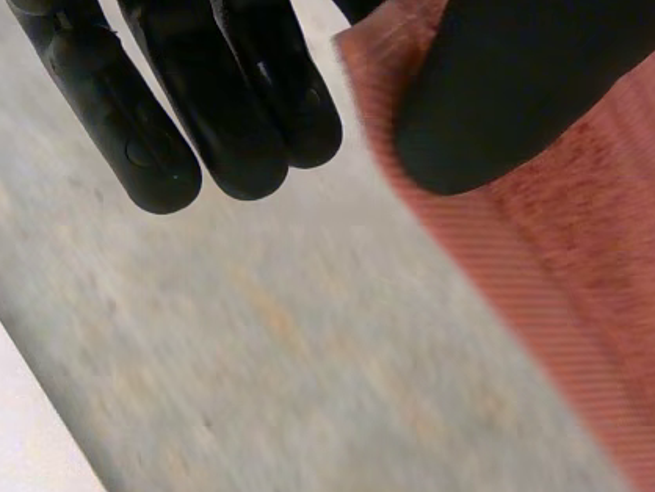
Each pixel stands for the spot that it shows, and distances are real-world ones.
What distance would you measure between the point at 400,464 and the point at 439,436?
0.042m

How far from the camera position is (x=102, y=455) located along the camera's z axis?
0.590 m

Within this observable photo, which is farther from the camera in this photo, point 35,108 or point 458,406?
point 35,108

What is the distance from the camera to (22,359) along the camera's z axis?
61.5cm

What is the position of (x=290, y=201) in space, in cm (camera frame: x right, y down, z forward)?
(-3.7, -4.5, 61.3)

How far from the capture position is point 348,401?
566 millimetres

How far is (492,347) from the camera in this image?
21.92 inches

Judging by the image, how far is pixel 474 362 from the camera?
1.826ft

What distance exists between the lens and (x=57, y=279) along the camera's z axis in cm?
63.6

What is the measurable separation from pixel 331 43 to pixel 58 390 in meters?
0.450

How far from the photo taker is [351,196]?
60.5cm

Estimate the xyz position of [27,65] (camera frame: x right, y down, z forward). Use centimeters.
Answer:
(-35.3, -21.3, 70.2)

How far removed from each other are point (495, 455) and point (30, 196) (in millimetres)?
537

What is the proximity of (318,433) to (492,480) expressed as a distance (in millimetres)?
154

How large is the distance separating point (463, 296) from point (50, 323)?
411mm

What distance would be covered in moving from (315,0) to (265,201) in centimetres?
23.2

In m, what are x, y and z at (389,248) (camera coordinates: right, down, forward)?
(0.059, 0.002, 0.588)

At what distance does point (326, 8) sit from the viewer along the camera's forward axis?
2.143 ft

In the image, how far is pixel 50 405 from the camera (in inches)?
23.70
